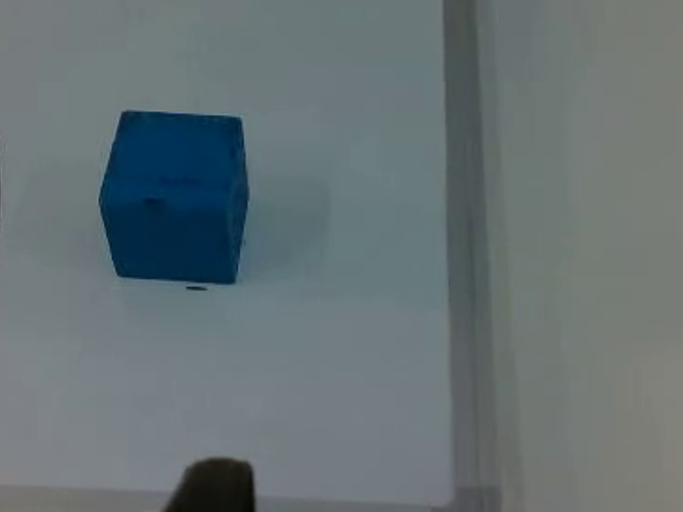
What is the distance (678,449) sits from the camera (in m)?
0.421

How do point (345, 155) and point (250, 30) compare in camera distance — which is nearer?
point (345, 155)

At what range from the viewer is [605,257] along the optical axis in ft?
1.558

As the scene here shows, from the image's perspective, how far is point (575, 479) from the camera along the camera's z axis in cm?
41.3

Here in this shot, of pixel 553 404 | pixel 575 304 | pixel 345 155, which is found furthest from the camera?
pixel 345 155

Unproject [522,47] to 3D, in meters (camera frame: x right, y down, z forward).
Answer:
(0.088, -0.102, 0.555)

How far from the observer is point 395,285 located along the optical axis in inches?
18.13

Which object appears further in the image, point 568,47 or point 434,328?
point 568,47

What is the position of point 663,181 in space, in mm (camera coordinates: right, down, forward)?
(140, -33, 500)

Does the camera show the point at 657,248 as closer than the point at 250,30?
Yes

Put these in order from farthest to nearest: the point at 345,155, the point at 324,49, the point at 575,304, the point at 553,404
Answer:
1. the point at 324,49
2. the point at 345,155
3. the point at 575,304
4. the point at 553,404

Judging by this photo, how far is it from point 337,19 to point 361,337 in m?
0.190

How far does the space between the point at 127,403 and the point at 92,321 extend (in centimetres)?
4.2

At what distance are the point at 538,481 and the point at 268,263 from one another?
138mm

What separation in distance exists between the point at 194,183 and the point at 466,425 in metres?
0.136

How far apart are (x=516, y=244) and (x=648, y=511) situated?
0.407 feet

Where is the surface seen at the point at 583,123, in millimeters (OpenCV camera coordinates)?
(110, -61, 522)

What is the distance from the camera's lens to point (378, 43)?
1.807ft

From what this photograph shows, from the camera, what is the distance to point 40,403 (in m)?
0.428

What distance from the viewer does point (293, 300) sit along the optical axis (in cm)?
45.6

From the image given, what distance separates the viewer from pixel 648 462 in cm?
41.7

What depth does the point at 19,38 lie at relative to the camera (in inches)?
21.88

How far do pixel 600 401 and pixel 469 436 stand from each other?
0.053m
